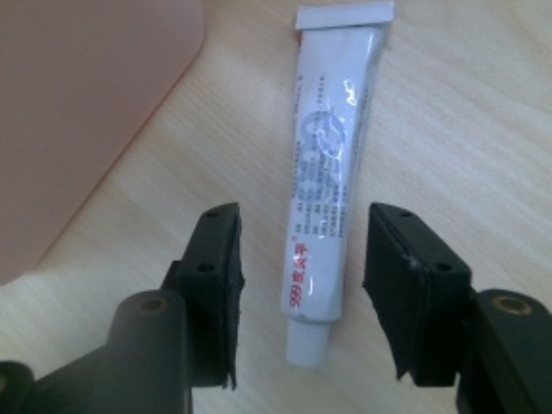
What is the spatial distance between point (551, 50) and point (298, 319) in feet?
0.411

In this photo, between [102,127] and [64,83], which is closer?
[64,83]

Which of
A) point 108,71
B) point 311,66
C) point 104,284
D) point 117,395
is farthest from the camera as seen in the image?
point 104,284

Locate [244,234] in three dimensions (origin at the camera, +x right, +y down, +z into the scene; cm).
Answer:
(-1.2, 1.1, 16.1)

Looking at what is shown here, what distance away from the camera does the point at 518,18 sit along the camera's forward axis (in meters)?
0.144

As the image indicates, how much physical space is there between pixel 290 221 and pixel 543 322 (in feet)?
0.291

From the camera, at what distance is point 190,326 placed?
0.075m

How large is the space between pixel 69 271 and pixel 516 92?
0.605ft

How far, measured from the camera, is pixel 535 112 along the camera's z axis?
0.144 meters

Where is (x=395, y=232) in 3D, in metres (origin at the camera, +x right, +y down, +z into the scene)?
(0.025, 0.006, 0.089)

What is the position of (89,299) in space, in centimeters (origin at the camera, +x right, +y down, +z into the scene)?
(-7.9, 3.9, 17.2)

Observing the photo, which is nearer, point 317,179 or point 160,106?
point 317,179

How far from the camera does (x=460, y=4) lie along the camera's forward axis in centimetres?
14.6

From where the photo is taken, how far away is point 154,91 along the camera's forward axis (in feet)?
0.499

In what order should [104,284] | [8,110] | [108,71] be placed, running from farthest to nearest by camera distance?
[104,284] > [108,71] > [8,110]

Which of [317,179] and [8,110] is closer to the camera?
[8,110]

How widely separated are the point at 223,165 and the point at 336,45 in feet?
0.196

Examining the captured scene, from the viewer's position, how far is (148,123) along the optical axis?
0.165 meters

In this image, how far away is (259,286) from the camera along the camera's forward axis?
161mm

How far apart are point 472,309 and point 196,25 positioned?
130 mm

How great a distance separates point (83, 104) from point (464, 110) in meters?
0.127

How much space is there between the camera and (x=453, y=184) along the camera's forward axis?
5.86 inches

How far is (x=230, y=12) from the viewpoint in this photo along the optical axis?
0.520ft
